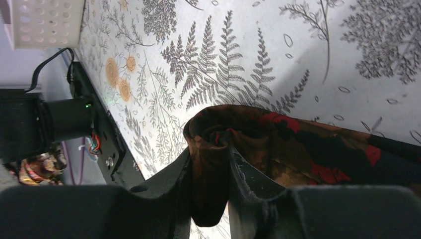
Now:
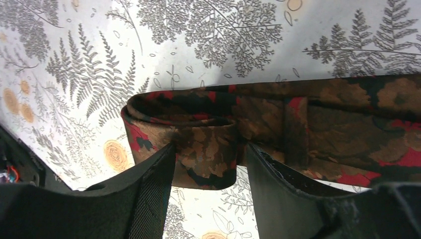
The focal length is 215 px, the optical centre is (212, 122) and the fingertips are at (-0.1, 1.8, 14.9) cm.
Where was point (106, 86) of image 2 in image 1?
[239, 102]
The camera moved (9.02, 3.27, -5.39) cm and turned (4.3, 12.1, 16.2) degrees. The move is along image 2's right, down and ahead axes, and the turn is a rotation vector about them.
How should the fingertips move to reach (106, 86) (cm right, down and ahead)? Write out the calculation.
Same point in image 1: (239, 102)
Lens distortion: small
With the camera's turn undone = (239, 102) rotated by (-4.3, -12.1, -16.2) degrees = (190, 118)
Parallax in x = 190 - 106 = 84 px
Pixels from centre = 190 - 212 = -22 px
Depth = (focal length * move right - pixels from centre * move ahead) / parallax = (215 * 9.02 - (-22) * (-5.39)) / 84 = (1939.3 - 118.58) / 84 = 1820.72 / 84 = 21.7 cm
Right of the camera = (x - centre x) * depth / focal length = (106 - 212) * 21.7 / 215 = -10.7 cm
Down from the camera = (y - centre y) * depth / focal length = (86 - 122) * 21.7 / 215 = -3.6 cm
From the fingertips = (right, down, depth) - fingertips = (-10.7, -3.6, 21.7) - (-0.1, 1.8, 14.9) = (-10.6, -5.4, 6.8) cm
Between the fingers? no
